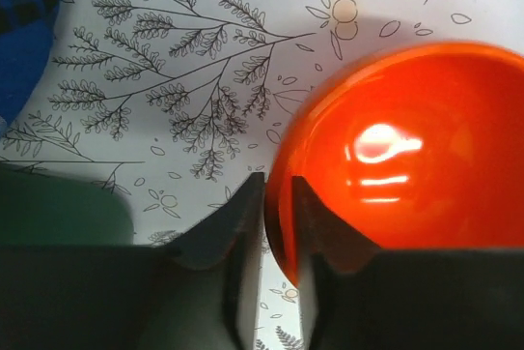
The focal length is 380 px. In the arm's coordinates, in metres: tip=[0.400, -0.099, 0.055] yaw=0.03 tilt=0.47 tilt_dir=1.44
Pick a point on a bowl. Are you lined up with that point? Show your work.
Bowl: at (432, 143)
Going straight down, the gripper lands at: (277, 182)
Gap right in the picture ≈ 0.063 m
Gap up in the picture ≈ 0.013 m
Picture right, in the arm's axes = (cos(yaw), sin(yaw)) = (cos(0.03), sin(0.03)) = (1.000, 0.030)
Picture up, in the arm's axes = (-sin(yaw), cos(yaw)) = (-0.030, 1.000)
Move = gap right · picture right + gap up · picture up = 0.063 · (1.000, 0.030) + 0.013 · (-0.030, 1.000) = (0.063, 0.015) m
New position = tip + move = (0.400, -0.099) + (0.063, 0.015) = (0.463, -0.084) m
Distance to move = √(0.063² + 0.015²) = 0.065 m
Lined up (within 0.02 m)? 0.065 ≥ 0.02, so no
